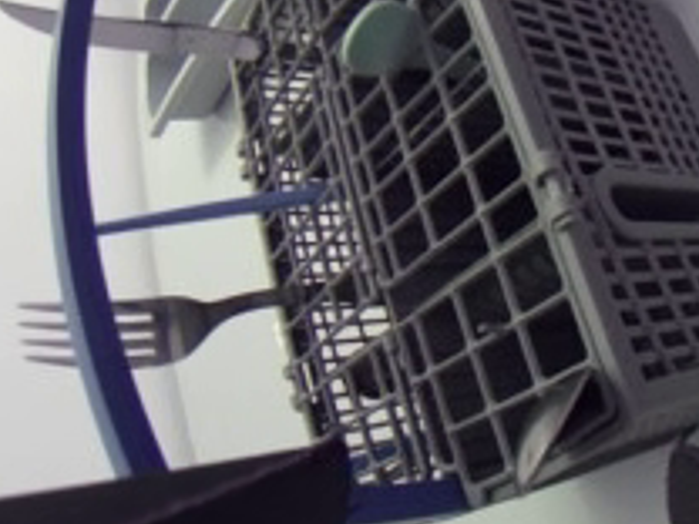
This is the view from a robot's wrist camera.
Input: In the actual world, the spot at (304, 364) is how far from the spot at (324, 189)? Tell me briefly.
Output: Approximately 6.6 cm.
Input: What's the depth to the spot at (304, 364)? Tell me briefly.
Output: Somewhere near 28.4 cm.
Input: Work out how far the spot at (499, 55) is from the camera's viewpoint. Tell me briefly.
Output: Depth: 18.8 cm.
Input: Would the spot at (85, 367) be farther from the viewpoint than the spot at (324, 189)? Write 1 for yes and 0 for no.
Output: 0
Input: Are the camera and the spot at (609, 401) less than 22 cm apart? Write 1 for yes and 0 for no.
Output: 1
Input: What distance separates the spot at (522, 448) from the camera? Tell me briefly.
Output: 18.3 cm or so.
Input: Quick one: depth of the spot at (475, 434)? Answer in a sentence.
Output: I'd say 20.3 cm.
